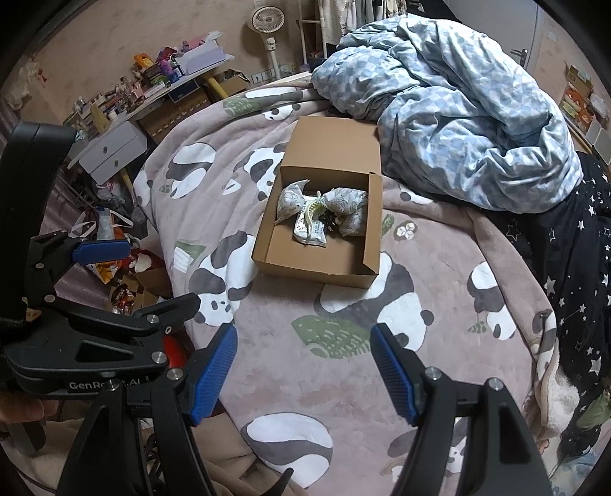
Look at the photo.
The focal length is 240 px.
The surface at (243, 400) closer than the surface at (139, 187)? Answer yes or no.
Yes.
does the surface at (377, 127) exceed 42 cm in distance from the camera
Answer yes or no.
Yes.
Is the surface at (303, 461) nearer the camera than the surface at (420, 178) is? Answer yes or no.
Yes.
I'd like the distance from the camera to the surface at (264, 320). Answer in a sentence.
The estimated depth of the surface at (264, 320) from the camera is 49.8 cm.
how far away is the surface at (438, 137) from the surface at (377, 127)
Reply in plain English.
Straight-line distance, the surface at (377, 127) to the surface at (438, 137): 18.1 cm.
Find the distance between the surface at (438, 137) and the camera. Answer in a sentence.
From the viewpoint of this photo, the surface at (438, 137) is 41.6 cm away.
